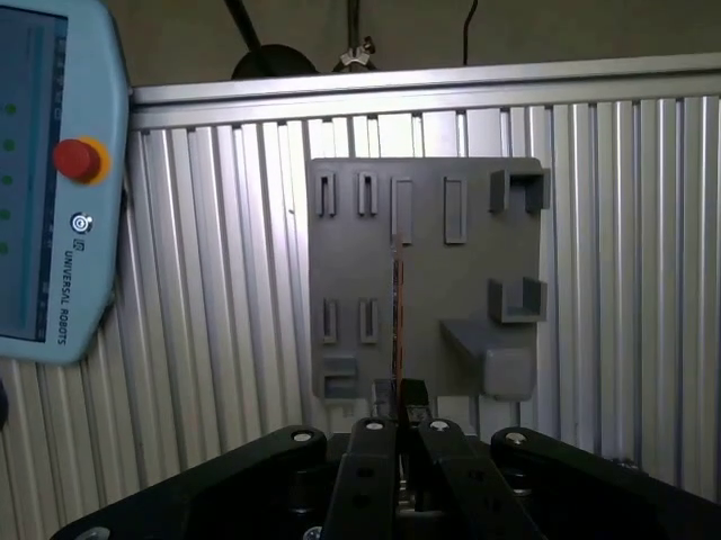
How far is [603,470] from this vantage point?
0.098 meters

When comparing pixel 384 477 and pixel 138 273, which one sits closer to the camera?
pixel 384 477

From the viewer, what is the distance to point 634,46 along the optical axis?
3.682 ft

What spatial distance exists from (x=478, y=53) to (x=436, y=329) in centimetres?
96.5

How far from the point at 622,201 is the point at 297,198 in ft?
0.964

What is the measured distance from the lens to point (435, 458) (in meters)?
0.102

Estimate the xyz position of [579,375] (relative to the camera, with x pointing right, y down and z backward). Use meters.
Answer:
(0.206, 0.095, -0.417)

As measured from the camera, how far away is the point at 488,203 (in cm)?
39.0

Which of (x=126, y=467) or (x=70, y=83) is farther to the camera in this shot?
(x=126, y=467)

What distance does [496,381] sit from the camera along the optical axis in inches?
10.56

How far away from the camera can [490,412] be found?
1.375 ft

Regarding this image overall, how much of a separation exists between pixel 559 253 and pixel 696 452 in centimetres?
24.1

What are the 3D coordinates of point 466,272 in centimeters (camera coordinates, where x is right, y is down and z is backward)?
(9.4, -0.2, -39.7)

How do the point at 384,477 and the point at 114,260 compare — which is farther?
the point at 114,260

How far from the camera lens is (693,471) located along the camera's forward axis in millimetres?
428

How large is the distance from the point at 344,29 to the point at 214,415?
1027mm

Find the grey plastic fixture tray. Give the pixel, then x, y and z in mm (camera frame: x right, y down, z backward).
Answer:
[428, 248], at (59, -24, -393)

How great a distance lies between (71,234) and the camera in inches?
13.95
